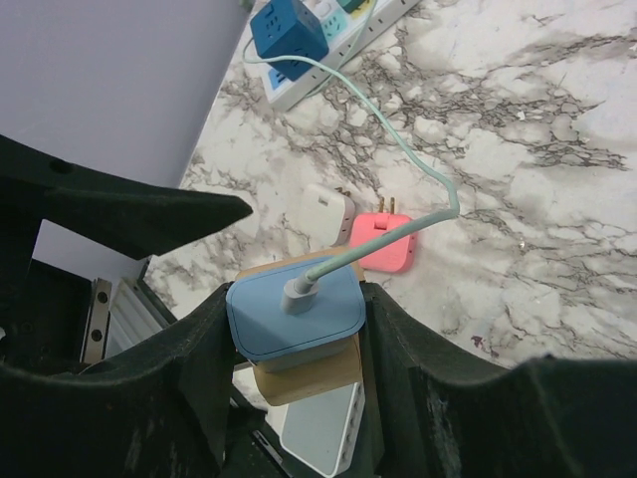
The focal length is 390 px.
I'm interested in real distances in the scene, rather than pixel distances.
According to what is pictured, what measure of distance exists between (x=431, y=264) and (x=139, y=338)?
497 mm

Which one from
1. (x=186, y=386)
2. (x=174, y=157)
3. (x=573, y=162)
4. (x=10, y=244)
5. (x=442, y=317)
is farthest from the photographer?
(x=174, y=157)

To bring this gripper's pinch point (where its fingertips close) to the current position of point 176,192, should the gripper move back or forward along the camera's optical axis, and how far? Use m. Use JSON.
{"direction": "forward", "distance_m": 0.026}

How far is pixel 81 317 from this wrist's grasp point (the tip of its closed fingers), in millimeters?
121

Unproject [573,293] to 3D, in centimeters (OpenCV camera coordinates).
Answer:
(18.9, 3.9, 28.9)

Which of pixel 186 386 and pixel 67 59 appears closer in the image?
pixel 186 386

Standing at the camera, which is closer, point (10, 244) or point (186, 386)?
point (186, 386)

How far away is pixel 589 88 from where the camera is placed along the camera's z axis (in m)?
0.31

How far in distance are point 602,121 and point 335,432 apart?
0.33 metres

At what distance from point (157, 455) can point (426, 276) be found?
32.0 centimetres

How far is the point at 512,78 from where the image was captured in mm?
345

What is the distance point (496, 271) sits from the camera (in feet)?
1.07

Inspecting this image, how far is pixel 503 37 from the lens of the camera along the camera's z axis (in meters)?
0.36

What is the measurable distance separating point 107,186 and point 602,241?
32.2cm

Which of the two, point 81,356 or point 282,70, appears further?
point 282,70

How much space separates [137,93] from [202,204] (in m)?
0.52

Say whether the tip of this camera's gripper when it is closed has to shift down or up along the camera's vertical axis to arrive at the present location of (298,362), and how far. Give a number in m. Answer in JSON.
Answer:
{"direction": "down", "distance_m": 0.027}

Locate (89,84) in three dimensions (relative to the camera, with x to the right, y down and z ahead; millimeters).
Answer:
(-330, -224, 547)

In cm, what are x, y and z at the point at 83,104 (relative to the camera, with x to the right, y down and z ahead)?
(-34.2, -19.7, 55.3)

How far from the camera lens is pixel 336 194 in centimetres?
40.8

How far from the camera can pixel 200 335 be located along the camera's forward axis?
94 millimetres

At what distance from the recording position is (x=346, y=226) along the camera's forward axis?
0.41m

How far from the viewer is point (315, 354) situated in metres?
0.14

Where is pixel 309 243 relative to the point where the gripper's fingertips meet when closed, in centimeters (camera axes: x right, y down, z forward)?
(-0.9, -1.8, 30.5)

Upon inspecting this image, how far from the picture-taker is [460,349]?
0.275ft

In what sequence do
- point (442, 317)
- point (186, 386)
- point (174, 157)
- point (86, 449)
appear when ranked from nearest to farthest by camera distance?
point (86, 449) → point (186, 386) → point (442, 317) → point (174, 157)

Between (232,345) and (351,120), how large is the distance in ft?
1.23
